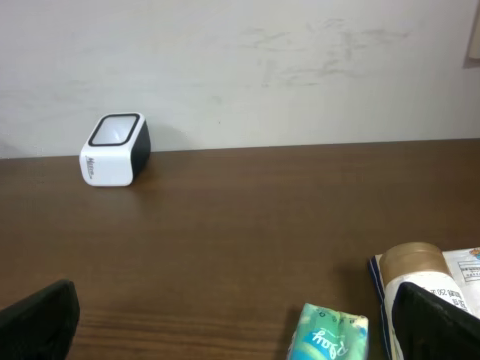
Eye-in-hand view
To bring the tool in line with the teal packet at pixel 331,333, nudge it right.
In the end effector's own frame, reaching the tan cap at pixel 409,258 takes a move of 13.5 centimetres right, 8.9 centimetres down and 13.1 centimetres forward.
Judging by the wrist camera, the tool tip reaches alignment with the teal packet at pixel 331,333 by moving down.
